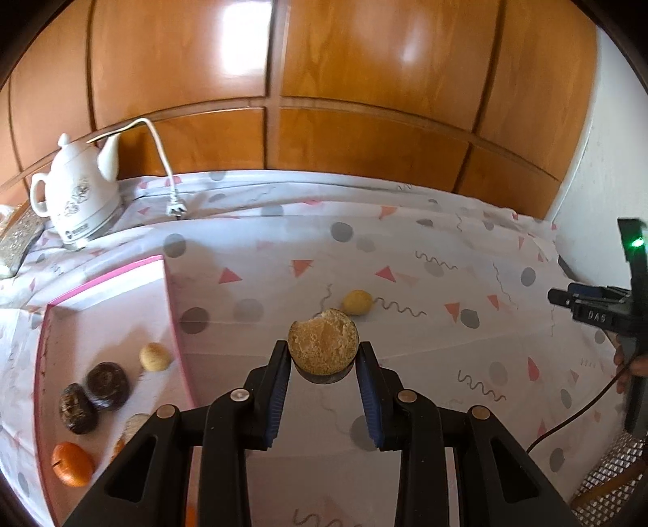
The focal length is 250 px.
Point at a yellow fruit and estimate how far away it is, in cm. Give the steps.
Location: (357, 302)
Opposite edges: (345, 295), (369, 312)
Size in the image = √((369 - 345)² + (312 - 295)²) = 29 px
Physical size ≈ 3.0 cm
Distance from the camera = focal length · physical size / size in the image = 250 · 3.0 / 29 = 25.9 cm
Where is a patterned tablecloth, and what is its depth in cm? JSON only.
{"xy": [405, 251], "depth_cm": 33.2}
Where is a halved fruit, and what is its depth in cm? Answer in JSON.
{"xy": [323, 345], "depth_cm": 10.0}
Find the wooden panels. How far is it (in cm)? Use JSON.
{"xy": [365, 81], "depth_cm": 29.8}
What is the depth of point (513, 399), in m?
0.18
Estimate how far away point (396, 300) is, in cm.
26.9
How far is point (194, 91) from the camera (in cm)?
27.7
